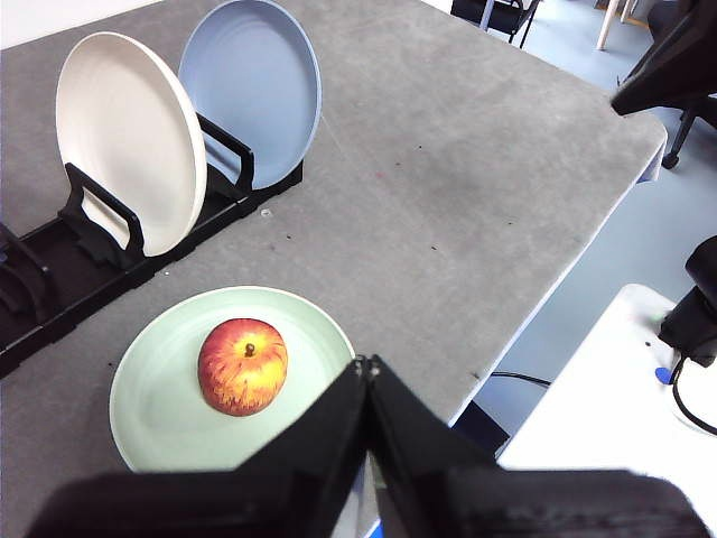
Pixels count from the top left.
[request] How wide is the apple where the fingers would close on it?
A: 0.8 inches
B: 2.7 inches
C: 1.5 inches
[reply] B: 2.7 inches
[request] Find the depth of the green plate.
A: 10.5 inches
B: 6.5 inches
C: 17.0 inches
[reply] C: 17.0 inches
[request] Distance from the green plate seen at [169, 392] to the apple seen at [243, 365]?
A: 6.0 inches
B: 3.5 inches
C: 2.0 inches
D: 10.2 inches
[reply] B: 3.5 inches
